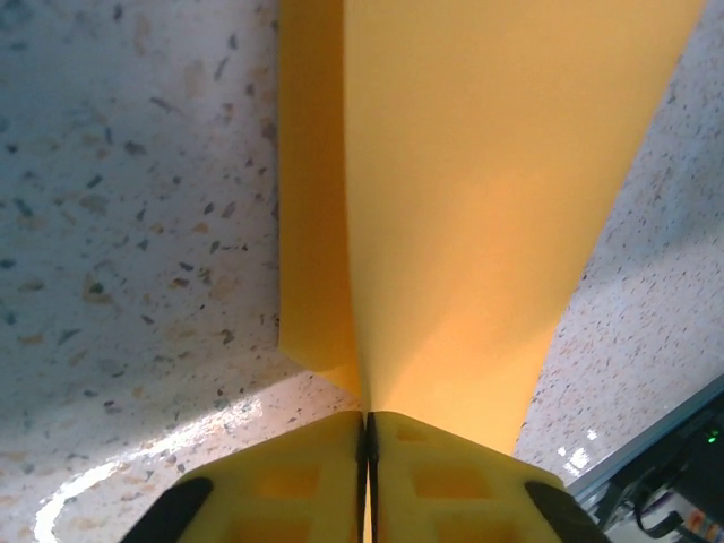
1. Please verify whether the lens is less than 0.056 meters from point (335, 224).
nope
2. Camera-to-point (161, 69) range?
0.061 meters
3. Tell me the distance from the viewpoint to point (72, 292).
0.069 meters
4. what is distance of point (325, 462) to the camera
0.068 meters
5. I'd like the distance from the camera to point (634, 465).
0.323 meters
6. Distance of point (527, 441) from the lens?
0.197 meters
